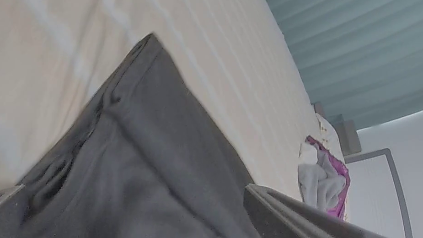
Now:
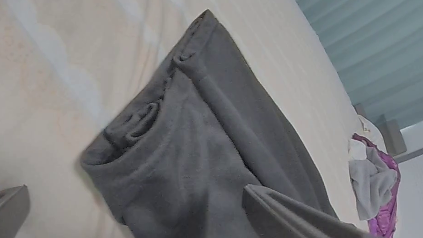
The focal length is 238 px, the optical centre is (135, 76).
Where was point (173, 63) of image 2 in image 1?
[102, 101]
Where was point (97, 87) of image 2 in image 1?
[16, 135]
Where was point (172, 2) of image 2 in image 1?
[116, 21]
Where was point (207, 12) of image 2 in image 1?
[152, 36]
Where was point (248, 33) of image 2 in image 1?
[201, 47]
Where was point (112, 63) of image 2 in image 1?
[34, 106]
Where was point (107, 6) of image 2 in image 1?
[35, 39]
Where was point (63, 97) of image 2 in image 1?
out of view
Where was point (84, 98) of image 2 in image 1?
[1, 148]
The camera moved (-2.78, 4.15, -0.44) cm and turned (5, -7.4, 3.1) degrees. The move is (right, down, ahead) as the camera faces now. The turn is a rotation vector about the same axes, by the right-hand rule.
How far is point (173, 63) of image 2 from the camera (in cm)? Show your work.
Match in image 1: (102, 101)
Lens distortion: small
Corrected for the turn = (102, 101) rotated by (-5, 7.4, -3.1) degrees = (135, 123)
Disparity in y = 123 - 63 = 60 px
Pixels from centre = 123 - 76 = 47 px
Depth = (focal length * move down - pixels from centre * move ahead) / disparity = (238 * 4.15 - 47 * (-0.44)) / 60 = (987.7 - (-20.68)) / 60 = 1008.38 / 60 = 16.8 cm
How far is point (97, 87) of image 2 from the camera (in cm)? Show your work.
Match in image 1: (16, 135)
Lens distortion: too large to triangulate
Depth ~ 13.3 cm
